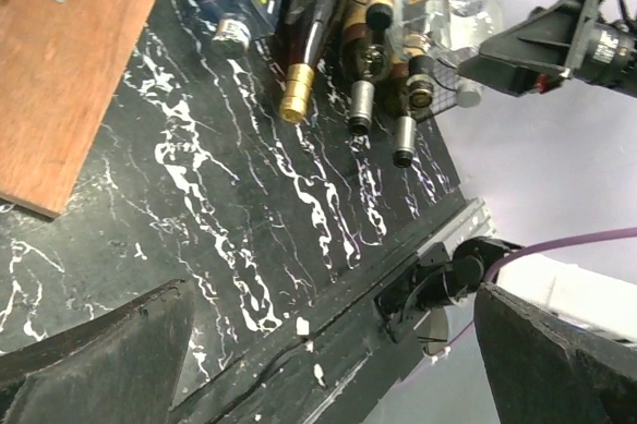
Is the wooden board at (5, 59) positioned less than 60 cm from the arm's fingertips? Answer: yep
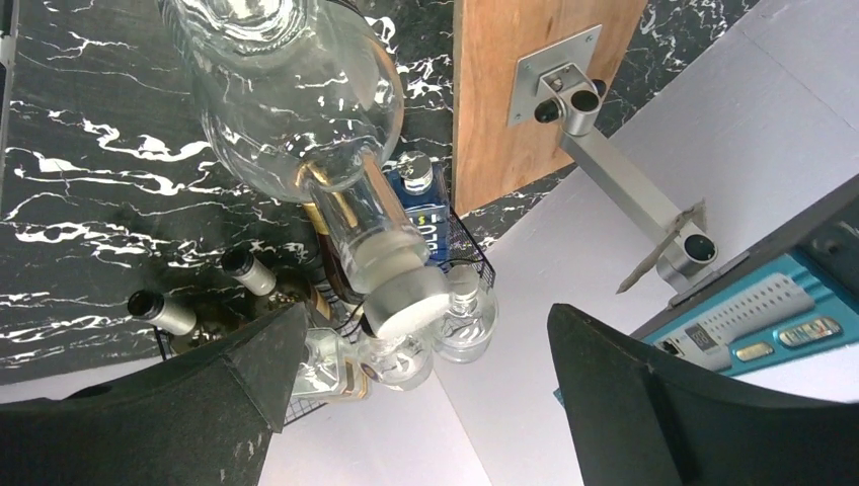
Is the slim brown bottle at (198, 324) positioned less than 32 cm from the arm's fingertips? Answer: nope
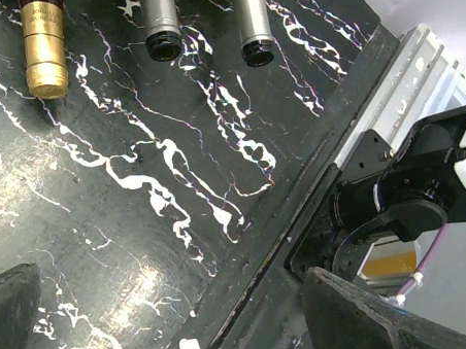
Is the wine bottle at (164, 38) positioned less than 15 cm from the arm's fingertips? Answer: nope
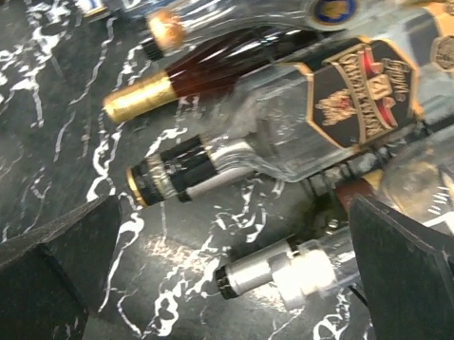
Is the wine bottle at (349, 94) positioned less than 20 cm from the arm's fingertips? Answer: yep
